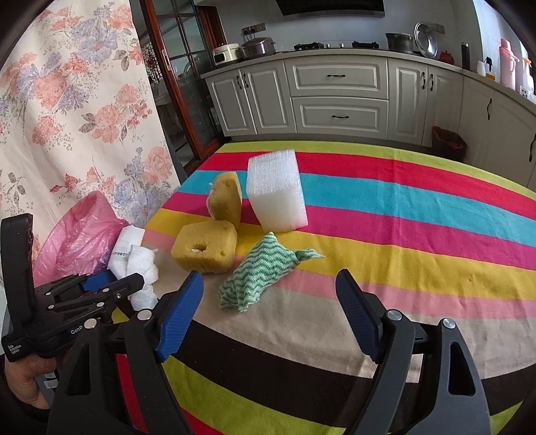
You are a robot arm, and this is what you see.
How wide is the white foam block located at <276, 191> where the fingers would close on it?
5.1cm.
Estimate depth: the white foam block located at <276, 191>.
18.6cm.
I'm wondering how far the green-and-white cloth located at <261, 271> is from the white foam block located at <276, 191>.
7.3cm.
